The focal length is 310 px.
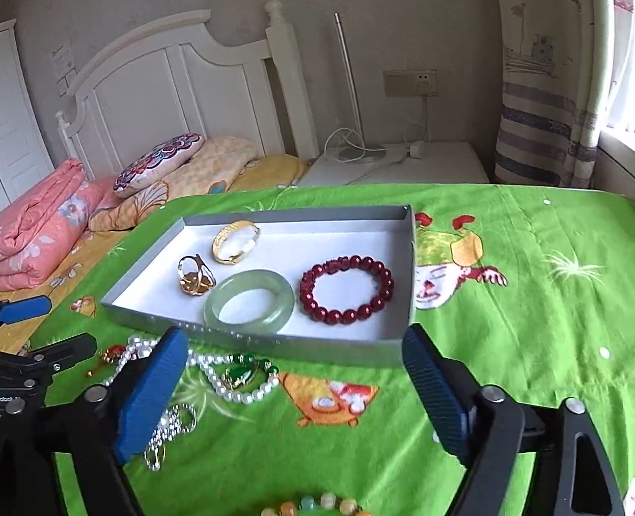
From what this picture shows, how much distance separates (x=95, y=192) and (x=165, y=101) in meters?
0.474

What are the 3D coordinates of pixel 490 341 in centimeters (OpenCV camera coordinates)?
(12.3, 5.9, 19.3)

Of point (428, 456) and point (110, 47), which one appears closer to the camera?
point (428, 456)

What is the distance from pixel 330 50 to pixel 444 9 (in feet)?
1.319

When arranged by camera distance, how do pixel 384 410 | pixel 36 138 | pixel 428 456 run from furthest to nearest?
pixel 36 138 > pixel 384 410 > pixel 428 456

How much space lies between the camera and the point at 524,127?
0.556m

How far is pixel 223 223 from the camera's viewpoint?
37.6 cm

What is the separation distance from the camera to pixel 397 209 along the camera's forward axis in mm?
308

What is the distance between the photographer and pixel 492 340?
0.192 m

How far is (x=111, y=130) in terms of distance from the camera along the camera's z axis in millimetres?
1228

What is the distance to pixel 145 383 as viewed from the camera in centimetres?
7.6

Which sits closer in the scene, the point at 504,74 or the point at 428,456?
the point at 428,456

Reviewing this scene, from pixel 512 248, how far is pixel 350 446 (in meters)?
0.233

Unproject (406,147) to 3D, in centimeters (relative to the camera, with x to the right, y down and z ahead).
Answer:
(28.7, -34.7, 92.7)

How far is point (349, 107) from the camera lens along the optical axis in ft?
3.150

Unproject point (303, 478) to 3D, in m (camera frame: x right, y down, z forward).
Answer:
(-0.006, 0.125, 0.147)

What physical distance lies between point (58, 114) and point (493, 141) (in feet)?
7.271

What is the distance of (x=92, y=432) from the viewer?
0.170 feet

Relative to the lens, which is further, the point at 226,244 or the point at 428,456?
the point at 226,244

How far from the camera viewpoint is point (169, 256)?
35.9 centimetres

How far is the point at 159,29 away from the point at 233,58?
0.370 metres

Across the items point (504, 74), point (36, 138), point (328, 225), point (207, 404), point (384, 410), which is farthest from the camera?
point (36, 138)

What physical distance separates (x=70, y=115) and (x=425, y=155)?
1.901 meters
